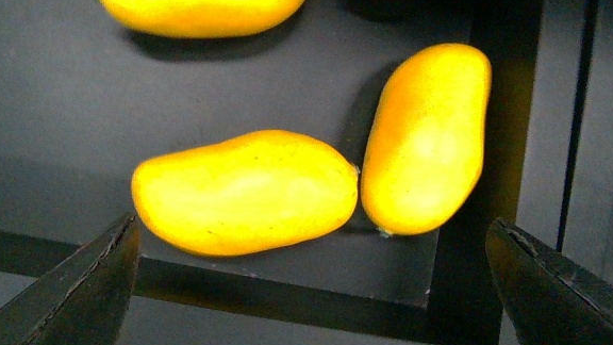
Prompt: side-to-side offset of the dark tray at [33, 109] from fingertips
(Unit: metres)
Response: 0.150 left

Prompt: how far ahead along the gripper direction is the dark tray at [33, 109]
(Unit: metres)
Response: 0.143

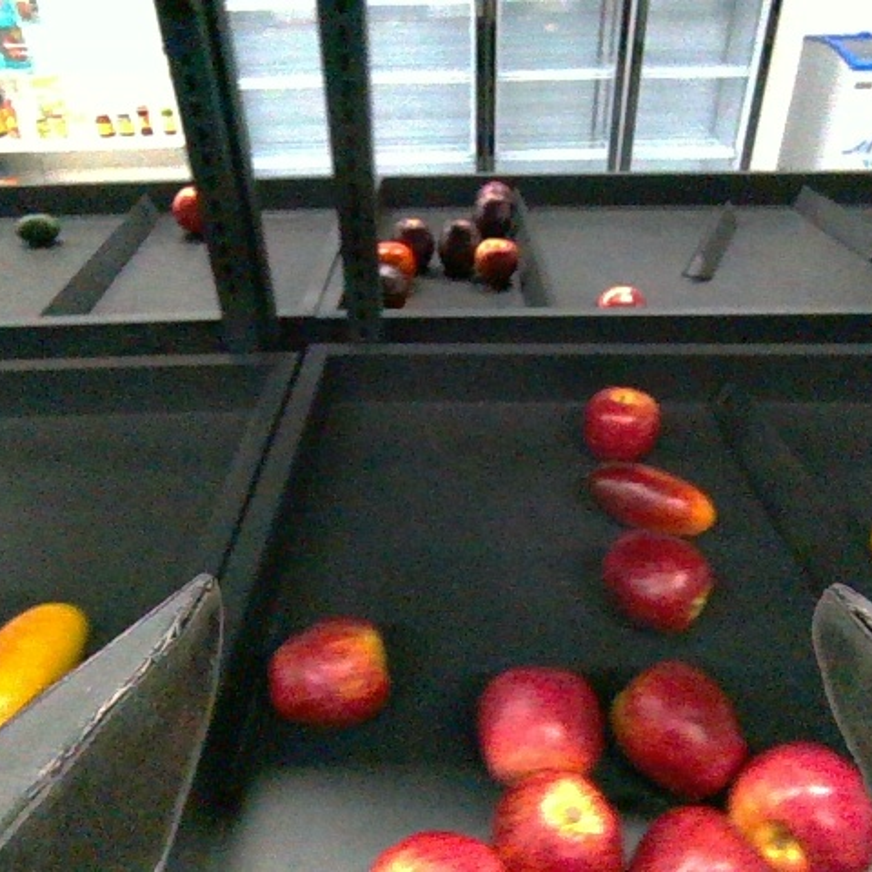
Prompt: side-to-side offset of the apples at [538, 722] from fingertips
(Unit: metres)
Response: 0.045 right

Prompt: how far ahead along the gripper direction is the apples at [538, 722]
(Unit: metres)
Response: 0.250

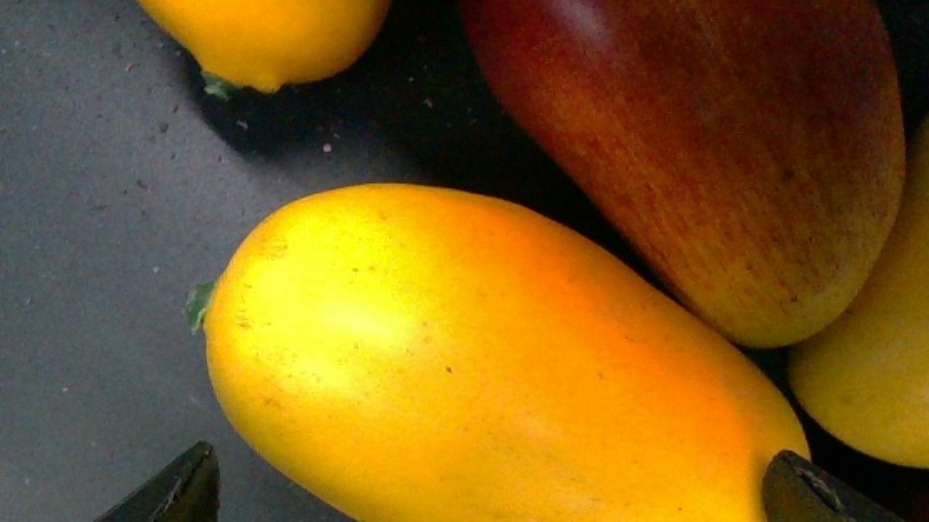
Prompt: side-to-side offset of the dark red fruit at [704, 102] from fingertips
(Unit: metres)
Response: 0.030 right

Prompt: how far ahead along the gripper direction is the dark red fruit at [704, 102]
(Unit: metres)
Response: 0.021

